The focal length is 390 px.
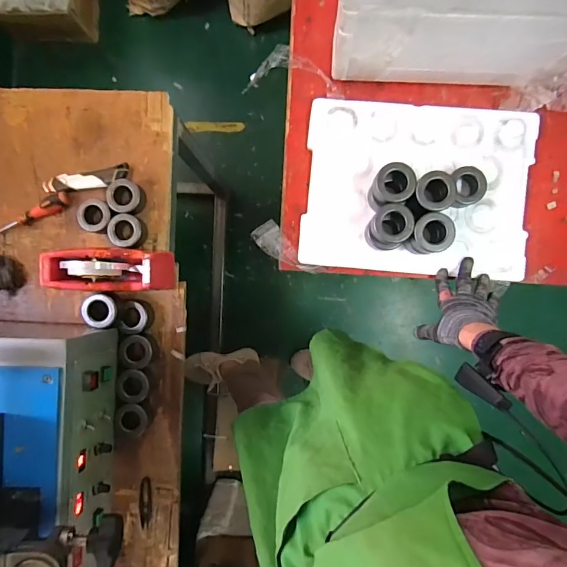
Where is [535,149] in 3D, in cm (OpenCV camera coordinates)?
(43.1, -22.9, 66.5)

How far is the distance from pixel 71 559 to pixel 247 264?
0.904 m

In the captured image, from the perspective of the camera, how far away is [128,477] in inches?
28.77

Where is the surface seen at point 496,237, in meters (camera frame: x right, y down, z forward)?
(0.359, -0.078, 0.657)

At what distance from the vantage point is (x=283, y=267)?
69.4 cm

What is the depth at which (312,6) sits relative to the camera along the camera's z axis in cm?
67.8

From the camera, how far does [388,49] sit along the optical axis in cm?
56.1

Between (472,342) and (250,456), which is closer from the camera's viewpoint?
(472,342)

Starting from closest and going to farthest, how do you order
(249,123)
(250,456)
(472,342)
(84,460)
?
(472,342) < (84,460) < (250,456) < (249,123)

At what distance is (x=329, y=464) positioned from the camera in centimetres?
46.7

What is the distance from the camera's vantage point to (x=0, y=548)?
0.443m

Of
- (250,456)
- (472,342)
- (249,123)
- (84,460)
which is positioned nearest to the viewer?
(472,342)

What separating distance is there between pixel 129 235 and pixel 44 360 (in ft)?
0.874

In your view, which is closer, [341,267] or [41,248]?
[341,267]

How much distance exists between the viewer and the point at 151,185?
72.8 cm

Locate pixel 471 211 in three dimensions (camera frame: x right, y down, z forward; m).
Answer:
(0.318, -0.121, 0.658)

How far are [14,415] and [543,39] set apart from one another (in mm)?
890

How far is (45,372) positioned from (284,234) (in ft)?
1.401

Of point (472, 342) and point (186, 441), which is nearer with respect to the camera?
point (472, 342)

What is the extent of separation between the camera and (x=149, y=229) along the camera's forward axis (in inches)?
28.82

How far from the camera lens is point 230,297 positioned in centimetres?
134.1

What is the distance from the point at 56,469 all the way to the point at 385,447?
1.529ft

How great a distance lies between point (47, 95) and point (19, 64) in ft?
2.794
